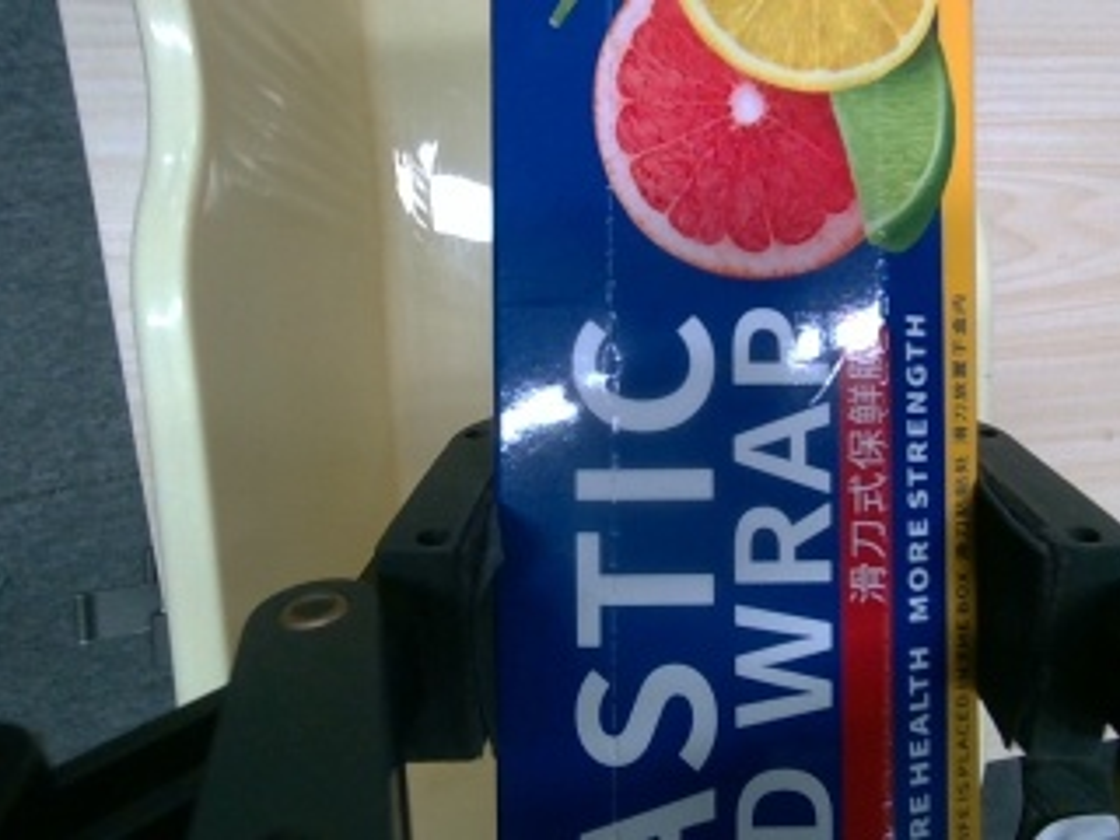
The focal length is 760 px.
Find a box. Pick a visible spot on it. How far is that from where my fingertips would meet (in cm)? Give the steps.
Where the fingertips would meet: pixel (716, 470), depth ≈ 11.4 cm
Box: pixel (733, 435), depth ≈ 8.2 cm
Ahead = object depth - fingertip depth = 8.2 - 11.4 = -3.2 cm
Right of the fingertips ≈ -0.1 cm
Down from the fingertips ≈ -0.6 cm
Total distance = √(ahead² + right² + down²) = √((-3.2)² + (-0.1)² + (-0.6)²) = 3.3 cm
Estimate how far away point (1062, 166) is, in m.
0.327
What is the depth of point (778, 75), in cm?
8.2
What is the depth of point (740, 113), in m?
0.082
